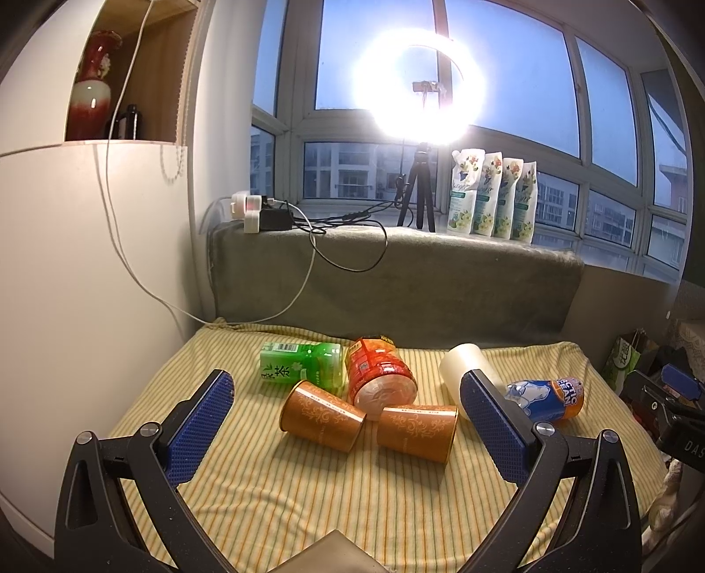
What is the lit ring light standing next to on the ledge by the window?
The ring light is standing next to a row of white pouches with a plant design.
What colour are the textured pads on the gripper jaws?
The textured pads on the gripper jaws are blue.
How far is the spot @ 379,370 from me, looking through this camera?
294 mm
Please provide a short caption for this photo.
Robot grippers before assorted containers by a window
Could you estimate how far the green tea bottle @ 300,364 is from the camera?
347 mm
